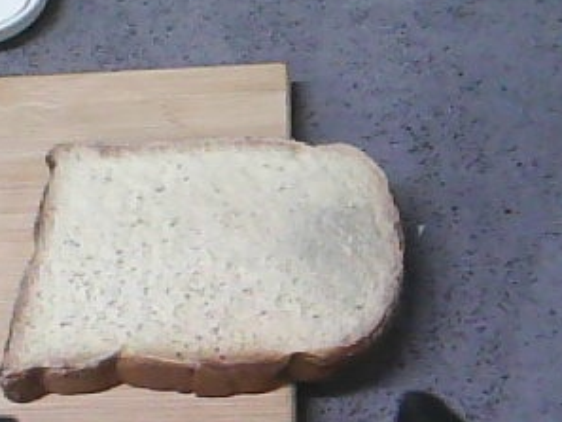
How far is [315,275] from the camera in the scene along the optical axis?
329 mm

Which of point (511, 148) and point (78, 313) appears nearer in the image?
point (78, 313)

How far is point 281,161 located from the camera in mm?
365

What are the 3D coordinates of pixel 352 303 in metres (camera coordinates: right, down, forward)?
(0.024, 0.032, 0.321)

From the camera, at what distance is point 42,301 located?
32.8cm

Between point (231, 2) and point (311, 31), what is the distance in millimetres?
48

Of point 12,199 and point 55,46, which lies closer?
point 12,199

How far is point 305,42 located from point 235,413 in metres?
0.21

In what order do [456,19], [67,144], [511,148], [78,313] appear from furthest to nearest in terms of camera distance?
[456,19]
[511,148]
[67,144]
[78,313]

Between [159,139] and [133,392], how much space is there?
12.3 centimetres

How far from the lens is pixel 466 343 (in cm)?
34.7

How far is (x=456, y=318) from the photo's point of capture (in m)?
0.35

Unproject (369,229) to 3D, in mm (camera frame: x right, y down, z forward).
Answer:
(32, 7, 341)

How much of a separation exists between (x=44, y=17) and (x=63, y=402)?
243 millimetres

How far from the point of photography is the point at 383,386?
0.34m

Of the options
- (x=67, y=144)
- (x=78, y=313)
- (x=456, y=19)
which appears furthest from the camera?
(x=456, y=19)

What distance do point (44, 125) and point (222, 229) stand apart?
115 millimetres

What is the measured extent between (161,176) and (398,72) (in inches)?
5.49

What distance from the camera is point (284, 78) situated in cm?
42.0

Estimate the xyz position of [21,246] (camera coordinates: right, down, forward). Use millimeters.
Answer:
(-104, 14, 366)

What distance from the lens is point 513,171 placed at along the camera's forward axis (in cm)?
40.0

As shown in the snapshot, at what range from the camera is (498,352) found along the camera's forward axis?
1.128ft

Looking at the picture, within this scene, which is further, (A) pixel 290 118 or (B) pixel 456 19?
(B) pixel 456 19
